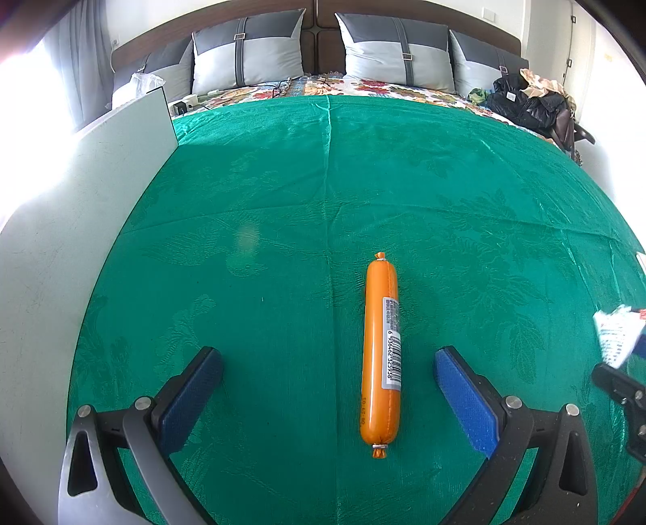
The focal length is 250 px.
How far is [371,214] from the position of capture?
0.17 meters

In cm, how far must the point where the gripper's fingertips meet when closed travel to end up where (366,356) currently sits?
3.5

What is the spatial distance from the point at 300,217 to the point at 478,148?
282mm

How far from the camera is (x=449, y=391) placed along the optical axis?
86mm

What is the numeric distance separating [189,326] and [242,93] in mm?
997

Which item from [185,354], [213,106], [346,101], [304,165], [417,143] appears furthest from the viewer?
[213,106]

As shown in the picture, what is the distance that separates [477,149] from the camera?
25.7cm

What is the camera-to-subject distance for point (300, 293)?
13.2cm

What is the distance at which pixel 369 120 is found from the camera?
29.1 centimetres

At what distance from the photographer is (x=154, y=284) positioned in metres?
0.14

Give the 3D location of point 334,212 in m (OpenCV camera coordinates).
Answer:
(0.006, -0.046, 0.171)

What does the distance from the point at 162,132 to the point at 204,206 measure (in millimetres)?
174

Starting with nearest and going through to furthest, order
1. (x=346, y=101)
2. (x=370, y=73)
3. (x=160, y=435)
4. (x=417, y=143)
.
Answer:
(x=160, y=435) → (x=417, y=143) → (x=346, y=101) → (x=370, y=73)

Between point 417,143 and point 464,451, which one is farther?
point 417,143

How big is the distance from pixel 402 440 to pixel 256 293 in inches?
4.12

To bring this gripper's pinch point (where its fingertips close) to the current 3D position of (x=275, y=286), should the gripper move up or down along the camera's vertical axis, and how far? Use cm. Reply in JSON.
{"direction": "up", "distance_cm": 3.0}

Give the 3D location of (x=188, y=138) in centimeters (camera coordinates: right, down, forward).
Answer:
(-20.6, -20.8, 28.8)

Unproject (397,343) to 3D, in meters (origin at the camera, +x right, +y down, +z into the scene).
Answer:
(0.030, 0.028, 0.099)

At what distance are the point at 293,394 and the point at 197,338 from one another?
0.06 m

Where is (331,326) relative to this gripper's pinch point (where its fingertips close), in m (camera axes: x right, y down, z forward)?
(0.003, -0.011, -0.010)

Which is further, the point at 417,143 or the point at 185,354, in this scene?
the point at 417,143

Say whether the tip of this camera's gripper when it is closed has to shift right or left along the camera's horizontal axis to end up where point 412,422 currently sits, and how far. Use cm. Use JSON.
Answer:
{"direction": "right", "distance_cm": 3.9}

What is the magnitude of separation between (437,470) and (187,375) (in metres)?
0.11

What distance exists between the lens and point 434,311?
124mm

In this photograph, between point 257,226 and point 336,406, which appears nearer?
point 336,406

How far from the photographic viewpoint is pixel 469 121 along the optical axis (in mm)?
344

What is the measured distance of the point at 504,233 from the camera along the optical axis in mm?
162
